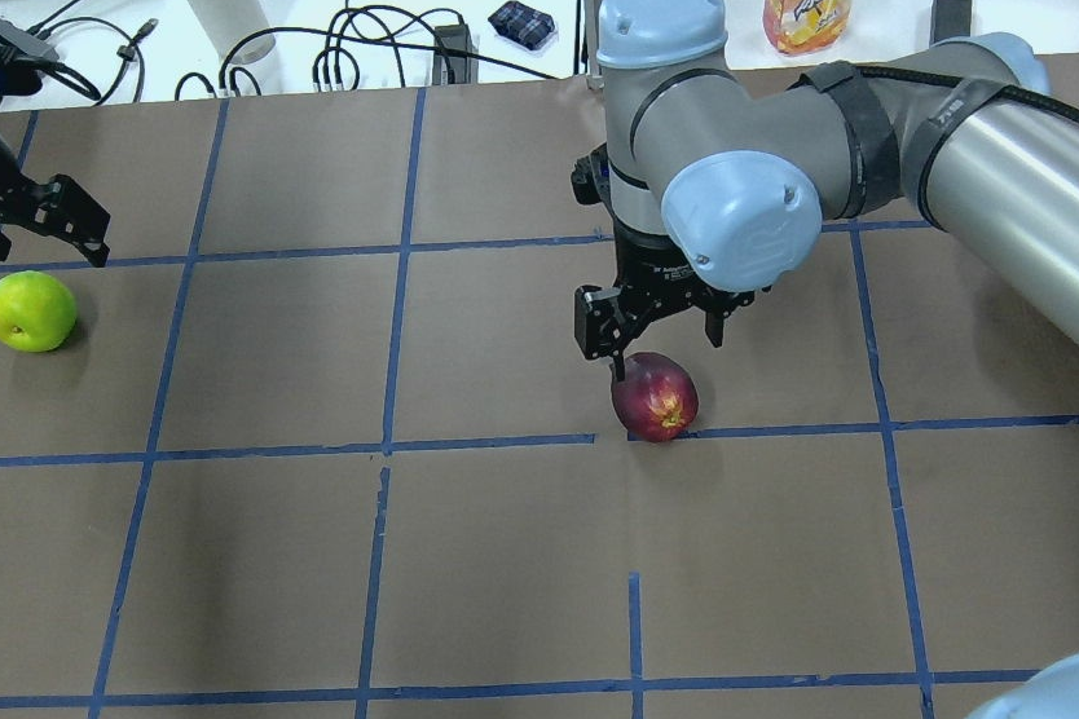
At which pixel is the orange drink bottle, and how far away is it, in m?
(796, 21), 1.153 m
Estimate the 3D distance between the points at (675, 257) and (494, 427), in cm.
32.3
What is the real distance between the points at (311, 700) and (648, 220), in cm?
51.0
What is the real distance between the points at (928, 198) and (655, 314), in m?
0.270
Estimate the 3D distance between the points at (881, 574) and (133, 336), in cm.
80.5
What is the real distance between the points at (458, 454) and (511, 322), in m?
0.158
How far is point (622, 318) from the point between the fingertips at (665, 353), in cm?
7.6
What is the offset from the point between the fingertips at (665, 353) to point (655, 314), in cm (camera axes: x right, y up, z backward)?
-1.3, 2.2, 7.6
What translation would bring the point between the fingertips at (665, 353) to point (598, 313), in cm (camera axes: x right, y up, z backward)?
-5.7, 2.1, 9.4
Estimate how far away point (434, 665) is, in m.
0.802
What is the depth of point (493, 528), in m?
0.858
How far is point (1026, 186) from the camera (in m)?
0.414
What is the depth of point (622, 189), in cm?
60.6
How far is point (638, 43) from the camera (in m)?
0.508
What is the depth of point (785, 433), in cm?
87.4
